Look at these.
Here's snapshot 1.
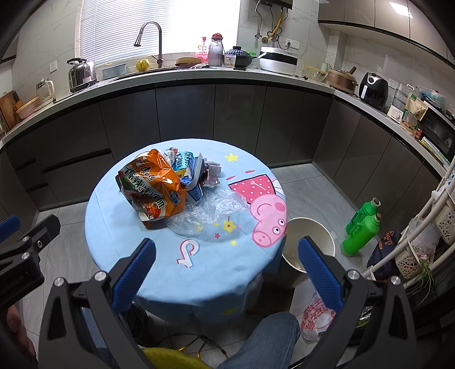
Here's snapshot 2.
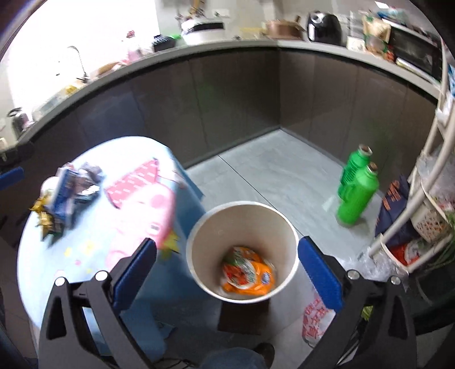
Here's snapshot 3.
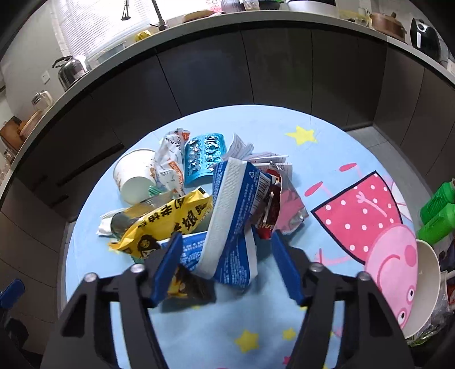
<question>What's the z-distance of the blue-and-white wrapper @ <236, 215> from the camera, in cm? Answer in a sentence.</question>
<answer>Its depth is about 11.9 cm.</answer>
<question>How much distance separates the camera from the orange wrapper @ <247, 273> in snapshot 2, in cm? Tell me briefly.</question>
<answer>Roughly 40.1 cm from the viewpoint.</answer>
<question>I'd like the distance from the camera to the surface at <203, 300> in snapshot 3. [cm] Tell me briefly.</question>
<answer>Approximately 14.7 cm.</answer>
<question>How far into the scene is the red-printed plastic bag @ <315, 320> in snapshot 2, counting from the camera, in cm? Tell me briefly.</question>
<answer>Looks like 43.6 cm.</answer>
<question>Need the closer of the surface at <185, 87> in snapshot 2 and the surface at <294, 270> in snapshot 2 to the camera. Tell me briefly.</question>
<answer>Closer: the surface at <294, 270> in snapshot 2</answer>
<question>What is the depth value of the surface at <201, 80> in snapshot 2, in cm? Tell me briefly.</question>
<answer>Looks like 86.4 cm.</answer>
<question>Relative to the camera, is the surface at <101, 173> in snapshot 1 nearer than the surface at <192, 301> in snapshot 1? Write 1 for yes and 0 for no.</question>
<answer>0</answer>
